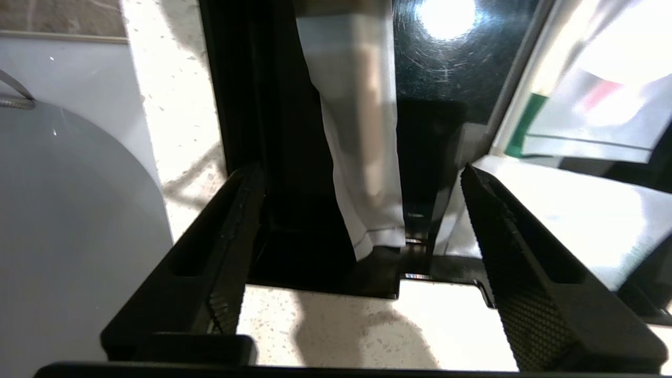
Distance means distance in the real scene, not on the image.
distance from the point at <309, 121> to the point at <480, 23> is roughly 8.7 cm
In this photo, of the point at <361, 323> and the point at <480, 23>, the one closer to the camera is the point at <480, 23>.
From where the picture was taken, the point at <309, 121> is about 17.4 cm away.
